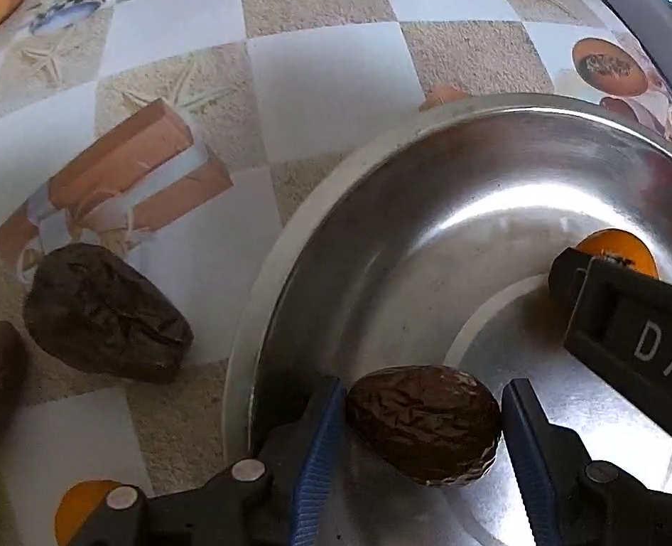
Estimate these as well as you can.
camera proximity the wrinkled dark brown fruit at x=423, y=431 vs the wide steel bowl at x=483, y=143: The wrinkled dark brown fruit
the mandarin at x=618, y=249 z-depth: 11.9 centimetres
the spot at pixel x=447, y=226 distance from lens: 14.5 centimetres
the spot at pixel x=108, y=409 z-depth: 12.5 centimetres
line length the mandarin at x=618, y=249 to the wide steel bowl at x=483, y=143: 5.8 centimetres
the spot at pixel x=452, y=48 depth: 16.7 centimetres
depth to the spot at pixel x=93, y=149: 14.4 centimetres
